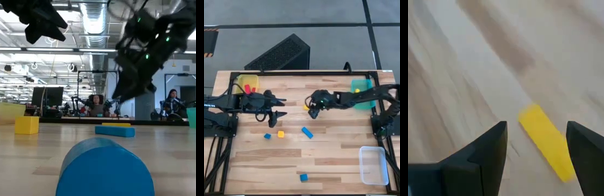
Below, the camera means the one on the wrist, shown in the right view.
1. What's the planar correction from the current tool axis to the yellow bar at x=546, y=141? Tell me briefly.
About 1.8 cm to the right and 5.6 cm down.
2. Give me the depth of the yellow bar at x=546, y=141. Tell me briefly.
Roughly 19.3 cm from the viewpoint.
